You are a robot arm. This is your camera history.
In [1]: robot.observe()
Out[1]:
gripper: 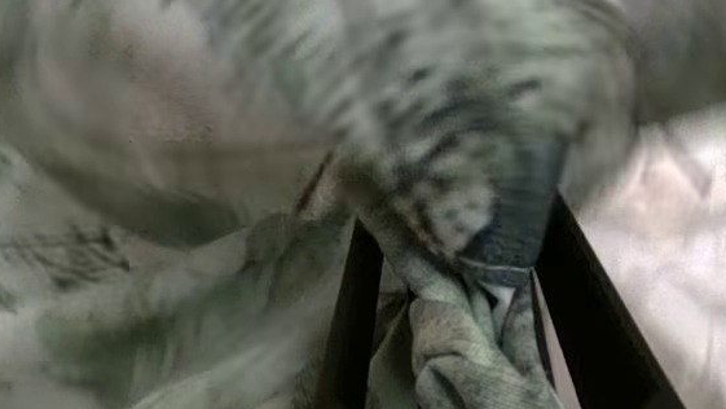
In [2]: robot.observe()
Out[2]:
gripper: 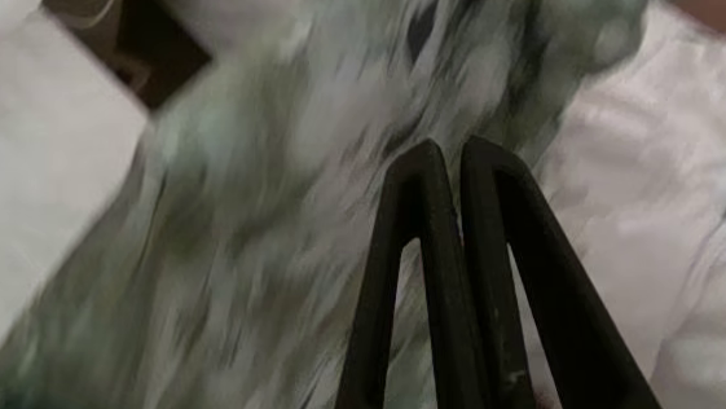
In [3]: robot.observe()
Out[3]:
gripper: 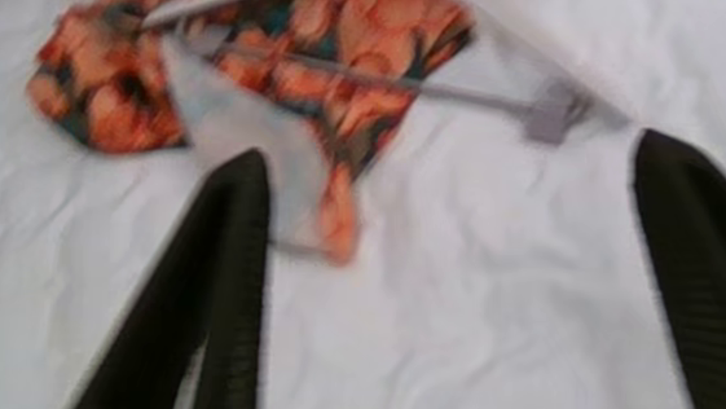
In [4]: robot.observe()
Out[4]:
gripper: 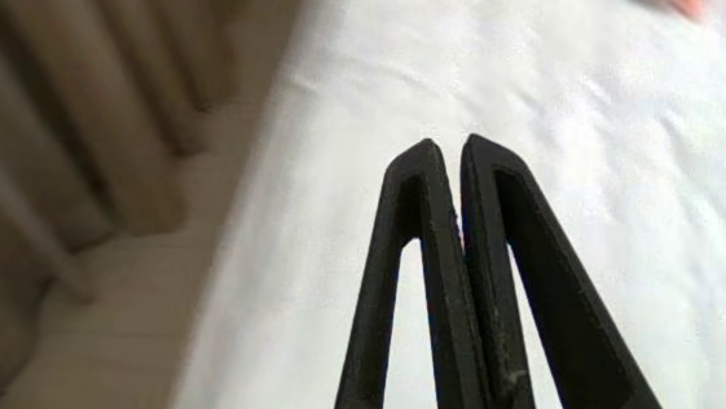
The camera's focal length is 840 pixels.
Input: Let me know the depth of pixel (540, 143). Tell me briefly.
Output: Somewhere near 81.8 centimeters.
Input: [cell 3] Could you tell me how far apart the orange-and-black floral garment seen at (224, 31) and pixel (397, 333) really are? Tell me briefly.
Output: Around 34.2 centimeters.
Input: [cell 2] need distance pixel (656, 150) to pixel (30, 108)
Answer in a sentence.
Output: It's about 89.0 centimeters.
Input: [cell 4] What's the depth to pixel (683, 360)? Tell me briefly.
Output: Somewhere near 64.3 centimeters.
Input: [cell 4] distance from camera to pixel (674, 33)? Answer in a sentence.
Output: That's 87.4 centimeters.
